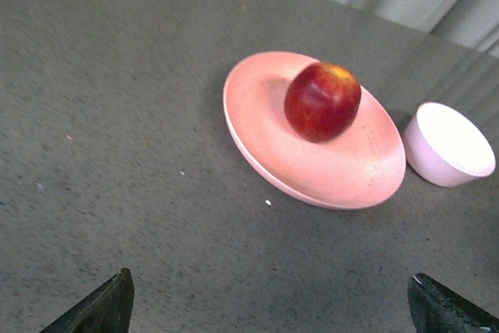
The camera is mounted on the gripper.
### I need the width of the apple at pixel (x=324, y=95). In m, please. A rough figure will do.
The apple at pixel (x=324, y=95): about 0.08 meters.

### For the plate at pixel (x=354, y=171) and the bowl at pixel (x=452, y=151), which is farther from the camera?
My answer is the bowl.

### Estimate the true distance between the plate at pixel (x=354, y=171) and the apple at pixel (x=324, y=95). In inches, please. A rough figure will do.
Just about 4 inches.

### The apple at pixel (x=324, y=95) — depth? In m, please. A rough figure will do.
Approximately 0.34 meters.

